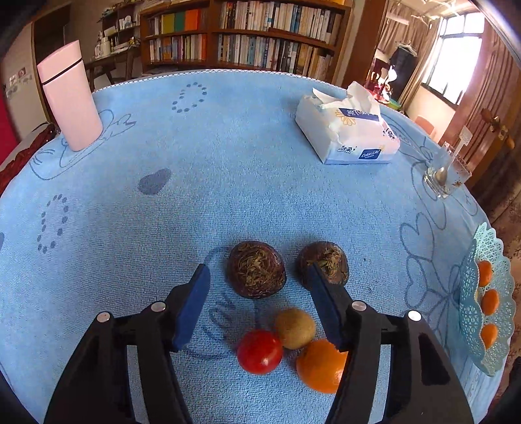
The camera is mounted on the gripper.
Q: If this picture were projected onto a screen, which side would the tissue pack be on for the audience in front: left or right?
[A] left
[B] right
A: B
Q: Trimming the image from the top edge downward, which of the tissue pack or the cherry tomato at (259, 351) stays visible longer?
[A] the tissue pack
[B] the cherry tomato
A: B
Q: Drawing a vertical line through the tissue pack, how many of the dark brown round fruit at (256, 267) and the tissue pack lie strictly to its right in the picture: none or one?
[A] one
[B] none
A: B
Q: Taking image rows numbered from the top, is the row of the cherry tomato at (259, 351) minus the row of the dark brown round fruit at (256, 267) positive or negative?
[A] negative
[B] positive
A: B
